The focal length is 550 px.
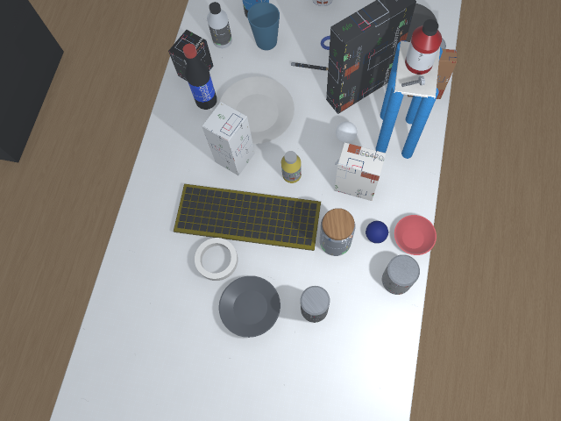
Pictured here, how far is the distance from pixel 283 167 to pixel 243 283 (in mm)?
303

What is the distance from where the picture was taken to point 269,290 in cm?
132.4

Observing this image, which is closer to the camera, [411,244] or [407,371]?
[407,371]

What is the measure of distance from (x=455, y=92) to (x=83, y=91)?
5.475 ft

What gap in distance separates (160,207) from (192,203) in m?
0.086

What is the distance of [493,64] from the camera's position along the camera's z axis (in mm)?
2457

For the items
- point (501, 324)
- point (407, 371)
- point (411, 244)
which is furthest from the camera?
point (501, 324)

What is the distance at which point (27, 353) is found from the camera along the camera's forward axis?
212.4 cm

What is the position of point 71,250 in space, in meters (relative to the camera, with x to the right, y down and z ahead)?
(-0.841, 0.161, 2.253)

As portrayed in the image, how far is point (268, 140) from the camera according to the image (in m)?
1.450

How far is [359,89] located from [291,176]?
11.94 inches

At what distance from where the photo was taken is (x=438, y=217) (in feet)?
7.303

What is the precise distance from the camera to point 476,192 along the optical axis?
225.4 centimetres

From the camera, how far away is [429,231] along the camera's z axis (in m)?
1.350

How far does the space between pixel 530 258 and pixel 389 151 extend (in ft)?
3.488

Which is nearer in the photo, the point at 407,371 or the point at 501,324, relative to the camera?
the point at 407,371

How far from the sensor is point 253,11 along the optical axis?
150.2cm

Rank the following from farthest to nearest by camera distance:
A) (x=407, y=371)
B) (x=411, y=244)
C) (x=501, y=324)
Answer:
(x=501, y=324) > (x=411, y=244) > (x=407, y=371)

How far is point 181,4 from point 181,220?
5.309ft

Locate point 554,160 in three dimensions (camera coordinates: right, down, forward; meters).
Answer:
(1.179, -0.214, 2.285)

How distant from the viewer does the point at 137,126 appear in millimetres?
2429

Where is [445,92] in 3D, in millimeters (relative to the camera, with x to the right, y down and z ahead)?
(462, -330, 1501)
